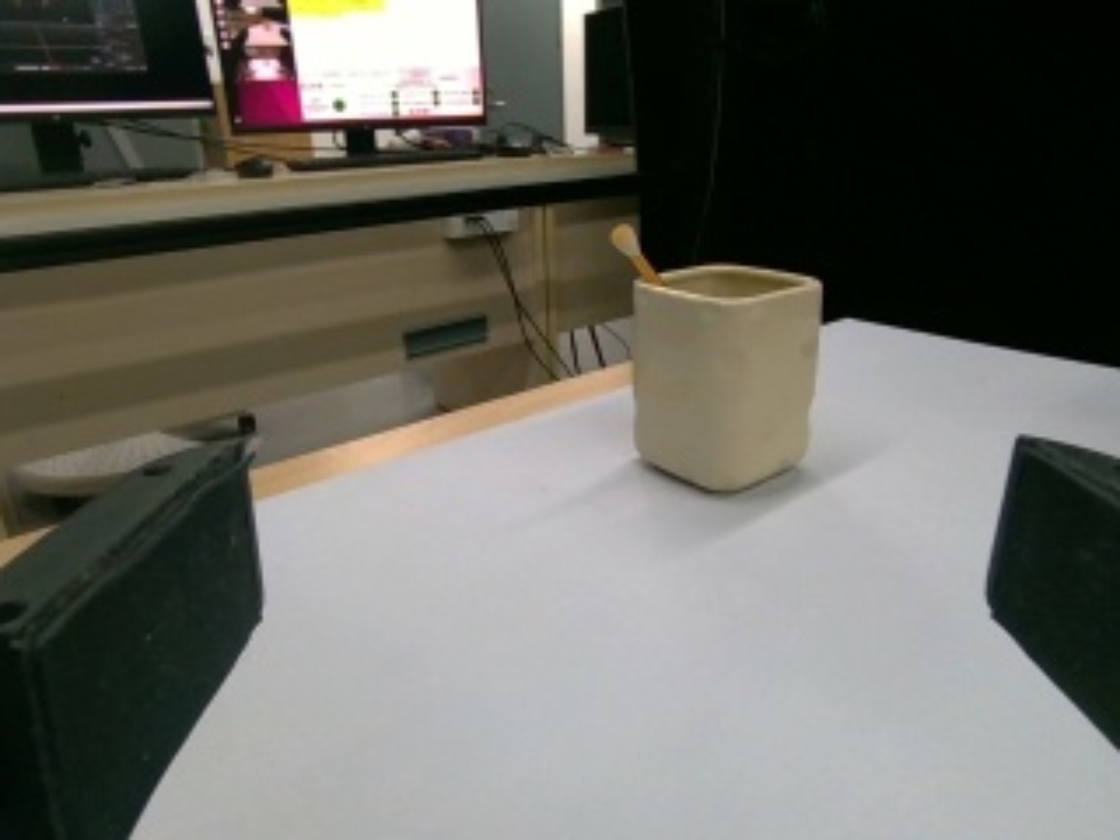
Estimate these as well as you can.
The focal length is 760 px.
Width-wise, the cup comes in at 9.5 centimeters.
The cup has a depth from the camera of 36.8 centimeters.
